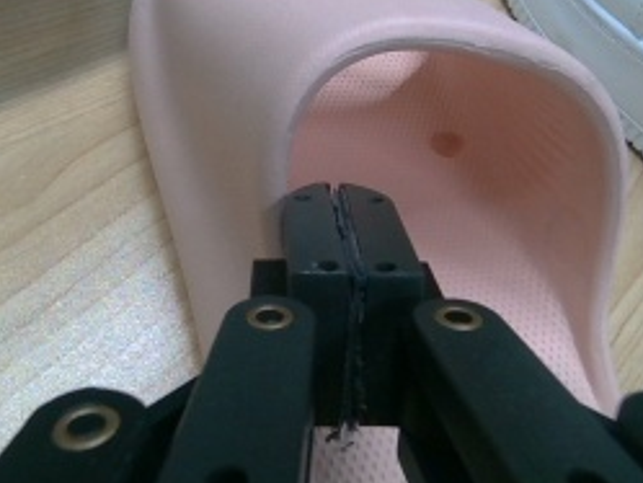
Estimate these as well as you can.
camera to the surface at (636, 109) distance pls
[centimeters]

21.9 cm.

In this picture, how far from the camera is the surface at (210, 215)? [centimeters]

13.1 cm.

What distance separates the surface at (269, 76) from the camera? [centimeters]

10.1 cm.

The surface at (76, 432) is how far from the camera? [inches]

2.4 in.

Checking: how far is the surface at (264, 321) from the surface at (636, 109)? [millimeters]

202 mm.

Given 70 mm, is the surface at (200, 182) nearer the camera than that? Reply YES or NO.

NO.

